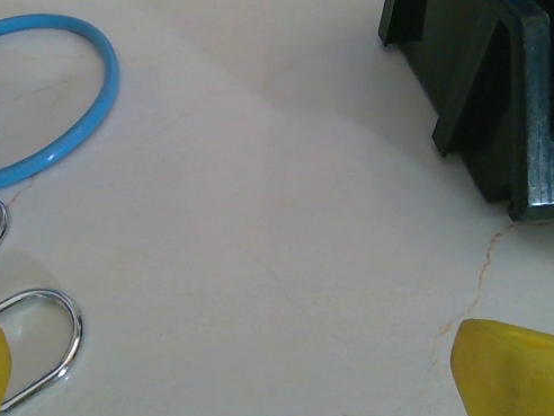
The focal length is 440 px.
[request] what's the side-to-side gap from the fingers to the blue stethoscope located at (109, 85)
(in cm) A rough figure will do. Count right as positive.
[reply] -7
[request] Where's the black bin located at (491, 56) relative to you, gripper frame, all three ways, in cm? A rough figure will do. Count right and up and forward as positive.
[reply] 10, 4, 10
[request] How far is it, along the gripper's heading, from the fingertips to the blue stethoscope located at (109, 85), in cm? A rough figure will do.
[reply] 18
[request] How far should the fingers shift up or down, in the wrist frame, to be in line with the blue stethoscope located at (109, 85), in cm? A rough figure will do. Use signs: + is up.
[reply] 1
